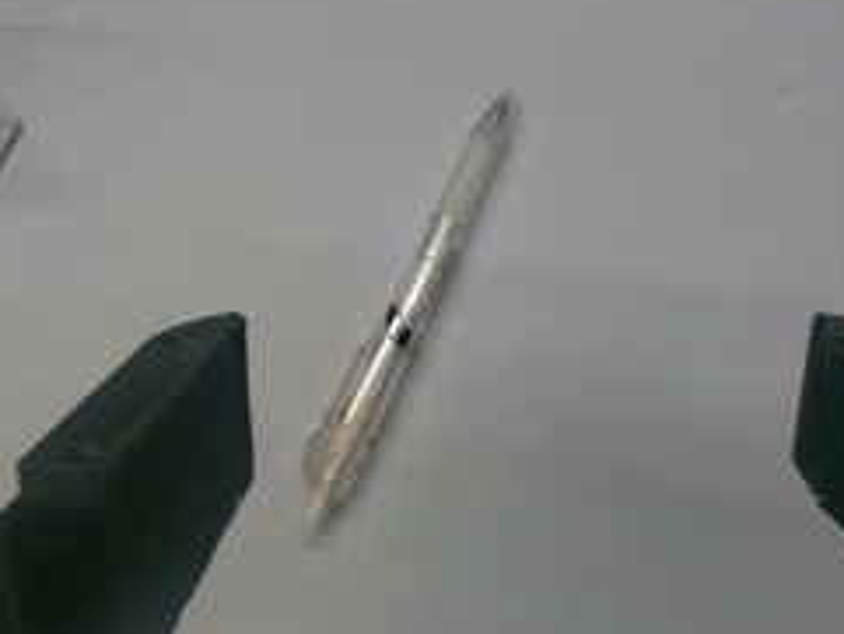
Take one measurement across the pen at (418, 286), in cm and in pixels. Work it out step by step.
Actual size ~ 13.8 cm
Endpoints: (304, 516), (509, 105)
Apparent size = sqrt((509 - 304)**2 + (516 - 105)**2) = 459 px
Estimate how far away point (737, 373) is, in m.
0.20
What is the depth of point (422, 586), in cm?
18.7
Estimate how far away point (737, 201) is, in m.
0.22
